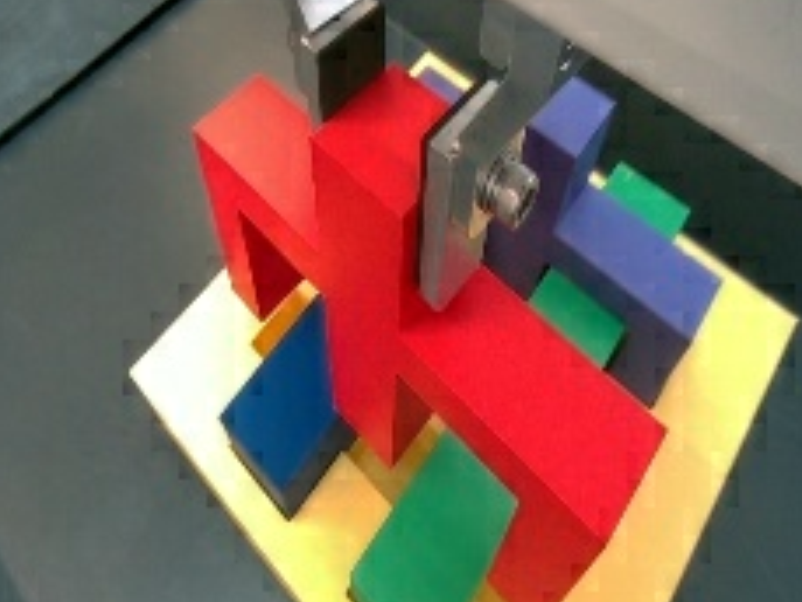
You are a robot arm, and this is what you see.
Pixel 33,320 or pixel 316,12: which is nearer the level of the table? Pixel 33,320
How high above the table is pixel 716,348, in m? 0.054 meters
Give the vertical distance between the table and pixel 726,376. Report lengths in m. 0.054 meters
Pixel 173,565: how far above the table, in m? 0.000 meters
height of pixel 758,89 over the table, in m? 0.241 meters
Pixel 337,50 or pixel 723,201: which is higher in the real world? Pixel 337,50
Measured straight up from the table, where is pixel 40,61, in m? 0.020 meters
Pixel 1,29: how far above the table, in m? 0.037 meters
